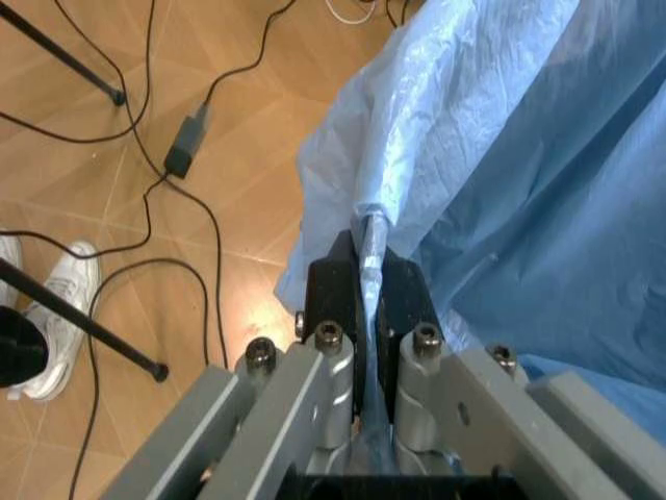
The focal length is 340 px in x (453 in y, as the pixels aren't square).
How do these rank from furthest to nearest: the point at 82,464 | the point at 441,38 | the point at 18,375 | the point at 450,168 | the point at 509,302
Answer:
the point at 82,464 → the point at 18,375 → the point at 509,302 → the point at 450,168 → the point at 441,38

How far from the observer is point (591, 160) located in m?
0.182

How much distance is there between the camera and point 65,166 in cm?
87.7

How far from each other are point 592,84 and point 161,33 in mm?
1138

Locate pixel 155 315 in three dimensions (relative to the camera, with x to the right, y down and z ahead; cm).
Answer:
(-43.2, 12.1, 81.8)

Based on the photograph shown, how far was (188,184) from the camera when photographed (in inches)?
35.71

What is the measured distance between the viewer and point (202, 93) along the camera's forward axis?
97.6 cm

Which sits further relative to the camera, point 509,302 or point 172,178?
point 172,178

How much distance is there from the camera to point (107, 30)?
98.6 centimetres

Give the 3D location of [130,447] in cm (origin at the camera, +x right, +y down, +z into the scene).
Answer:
(-45.2, 33.3, 74.6)

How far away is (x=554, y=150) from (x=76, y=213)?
1.023 meters

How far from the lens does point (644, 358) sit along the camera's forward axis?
0.194 m

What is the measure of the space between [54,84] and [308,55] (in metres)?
0.716

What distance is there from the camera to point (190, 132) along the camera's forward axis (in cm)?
91.8

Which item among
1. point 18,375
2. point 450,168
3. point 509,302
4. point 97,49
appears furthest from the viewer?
point 97,49

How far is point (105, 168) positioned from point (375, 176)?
3.299ft

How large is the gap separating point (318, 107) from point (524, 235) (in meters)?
0.871

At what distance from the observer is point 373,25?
1114 millimetres

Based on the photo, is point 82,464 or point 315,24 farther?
point 315,24

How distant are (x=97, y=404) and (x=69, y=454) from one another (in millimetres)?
88

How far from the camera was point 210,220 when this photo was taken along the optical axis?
89.1cm

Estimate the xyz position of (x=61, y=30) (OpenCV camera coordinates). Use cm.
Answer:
(-77.8, -46.7, 96.2)

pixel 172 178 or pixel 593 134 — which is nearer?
pixel 593 134
